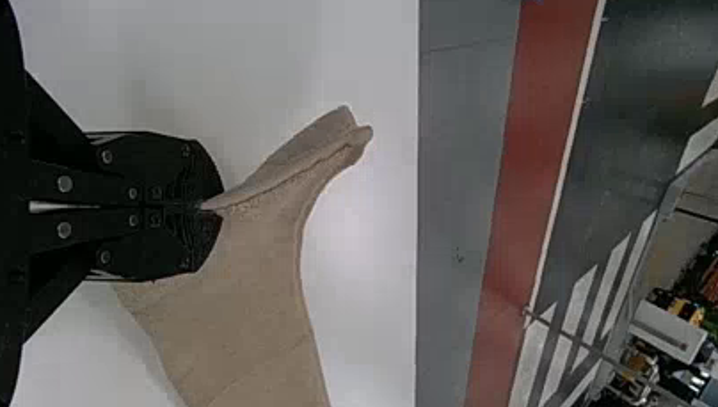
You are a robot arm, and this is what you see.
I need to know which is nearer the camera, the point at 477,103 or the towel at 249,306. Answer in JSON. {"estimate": "towel at 249,306"}
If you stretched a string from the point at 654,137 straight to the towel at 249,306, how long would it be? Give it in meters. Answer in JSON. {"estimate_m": 5.10}
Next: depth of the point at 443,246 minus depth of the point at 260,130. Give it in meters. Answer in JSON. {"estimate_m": 1.83}
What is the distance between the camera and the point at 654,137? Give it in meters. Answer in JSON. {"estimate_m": 4.19}
